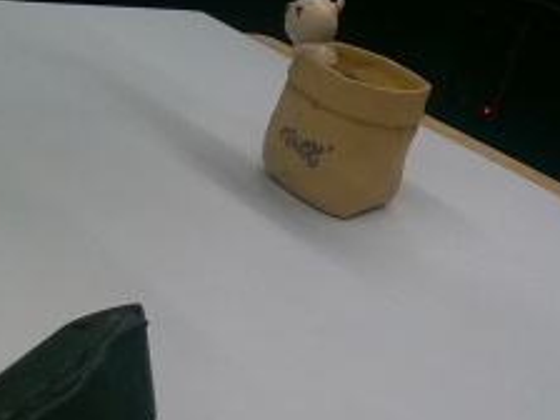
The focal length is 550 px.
| the small tan pouch-shaped holder breadth | 3.0 inches |
